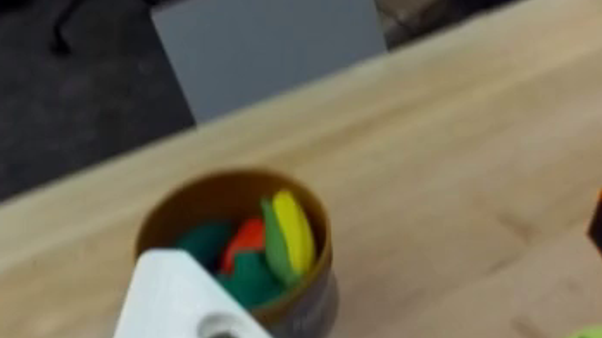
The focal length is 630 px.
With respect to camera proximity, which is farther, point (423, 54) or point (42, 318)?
point (423, 54)

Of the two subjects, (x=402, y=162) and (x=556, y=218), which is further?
(x=402, y=162)

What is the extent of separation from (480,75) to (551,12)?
5.80 inches

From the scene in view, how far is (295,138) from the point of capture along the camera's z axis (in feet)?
2.06

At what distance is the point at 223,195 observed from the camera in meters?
0.48

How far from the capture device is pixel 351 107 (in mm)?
650

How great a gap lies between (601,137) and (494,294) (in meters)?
0.21

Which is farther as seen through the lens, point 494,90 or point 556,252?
point 494,90

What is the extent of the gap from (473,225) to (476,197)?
1.26 inches

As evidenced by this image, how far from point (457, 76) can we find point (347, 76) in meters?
0.12

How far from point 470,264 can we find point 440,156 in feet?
0.41

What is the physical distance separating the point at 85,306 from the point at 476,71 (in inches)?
17.86

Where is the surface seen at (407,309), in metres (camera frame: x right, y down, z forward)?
(0.082, 0.107, 0.477)

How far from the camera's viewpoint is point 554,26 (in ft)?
2.35

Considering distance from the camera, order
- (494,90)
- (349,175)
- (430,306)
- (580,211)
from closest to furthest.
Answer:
(430,306), (580,211), (349,175), (494,90)

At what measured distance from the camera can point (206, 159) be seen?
24.29 inches

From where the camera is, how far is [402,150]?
600 millimetres

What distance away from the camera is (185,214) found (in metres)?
0.48

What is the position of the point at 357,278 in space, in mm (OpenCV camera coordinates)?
(46, 88, 501)

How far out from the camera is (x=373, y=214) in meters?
0.55

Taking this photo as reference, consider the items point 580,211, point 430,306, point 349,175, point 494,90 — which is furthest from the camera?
point 494,90

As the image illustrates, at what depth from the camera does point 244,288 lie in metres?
0.43

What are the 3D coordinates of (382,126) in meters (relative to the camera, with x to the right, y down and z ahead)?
(0.081, -0.042, 0.626)
